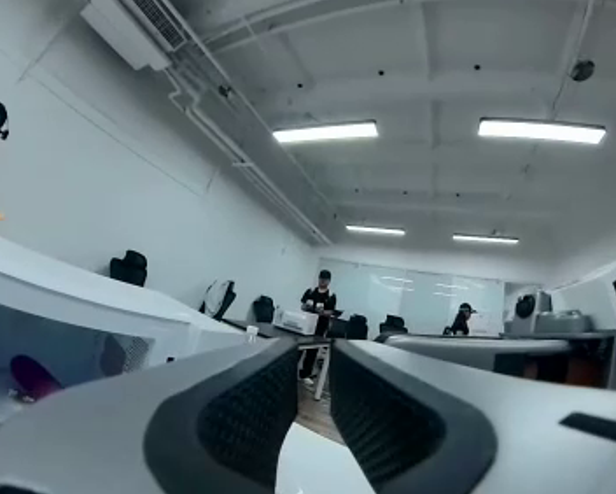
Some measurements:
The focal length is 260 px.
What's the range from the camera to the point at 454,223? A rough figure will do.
5.50 m.
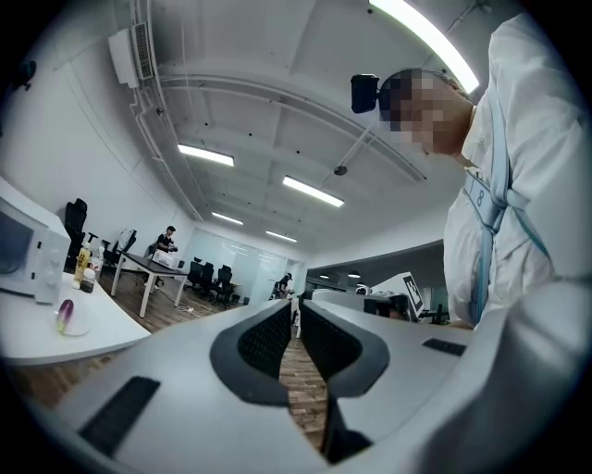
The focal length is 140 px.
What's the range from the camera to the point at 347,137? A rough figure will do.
2.10 m.
